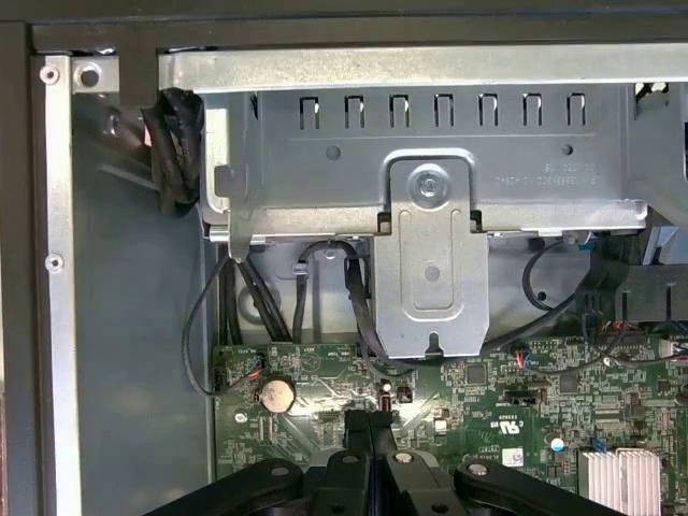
Input: Please report the distance between the lens and point 209,395. A rough figure will do.
Output: It's roughly 23 cm from the lens.
Input: Depth check: is point 268,329 in front of point 129,471 from the camera's point of view?
Output: no
Input: Which one's nearer, point 115,153 or point 607,143?
Output: It's point 115,153.
